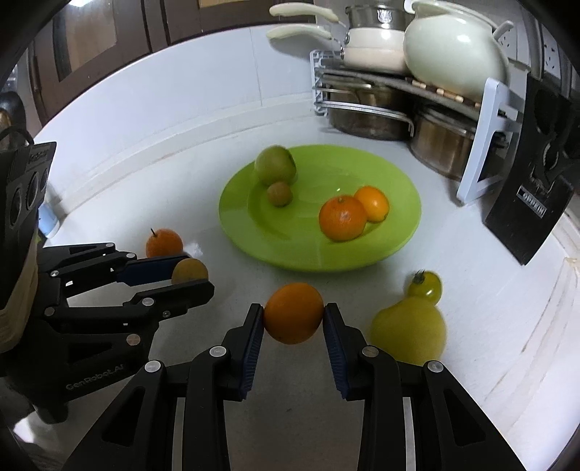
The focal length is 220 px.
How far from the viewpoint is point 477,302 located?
0.476ft

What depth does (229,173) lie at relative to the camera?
12.39 inches

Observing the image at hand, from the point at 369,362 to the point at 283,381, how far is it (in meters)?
0.086

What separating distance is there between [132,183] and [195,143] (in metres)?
0.163

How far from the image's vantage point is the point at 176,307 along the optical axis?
0.112m

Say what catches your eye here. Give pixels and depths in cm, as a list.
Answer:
- big yellow fruit (407, 333): 10.3 cm
- small yellow-green tomato (426, 286): 13.9 cm

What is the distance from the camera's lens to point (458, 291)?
0.512 feet

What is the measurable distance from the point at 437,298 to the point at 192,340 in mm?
190

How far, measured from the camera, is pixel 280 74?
0.385m

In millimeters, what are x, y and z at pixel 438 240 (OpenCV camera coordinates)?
(149, -9, 195)

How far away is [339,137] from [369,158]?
5.08 inches

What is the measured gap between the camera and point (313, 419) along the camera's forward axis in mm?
111

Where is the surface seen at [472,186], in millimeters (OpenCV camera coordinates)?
(208, -73, 190)

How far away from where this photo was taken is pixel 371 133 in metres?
0.347

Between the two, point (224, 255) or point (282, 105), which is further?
point (282, 105)

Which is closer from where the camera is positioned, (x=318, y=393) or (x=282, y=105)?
(x=318, y=393)

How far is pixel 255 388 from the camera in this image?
0.128 metres

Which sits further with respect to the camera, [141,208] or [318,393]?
[141,208]
